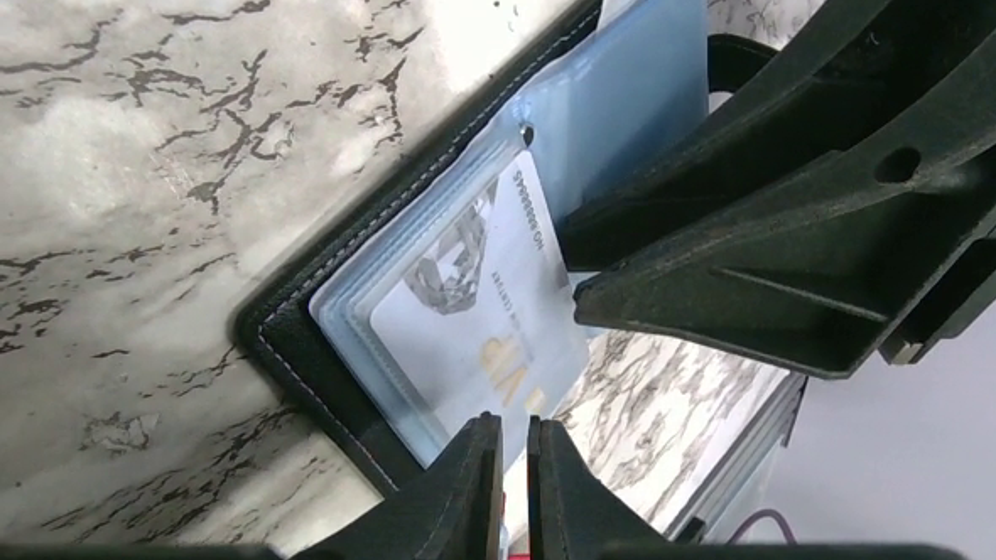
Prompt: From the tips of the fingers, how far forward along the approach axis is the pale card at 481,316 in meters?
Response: 0.03 m.

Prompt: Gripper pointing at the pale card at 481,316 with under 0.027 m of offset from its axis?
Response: Yes.

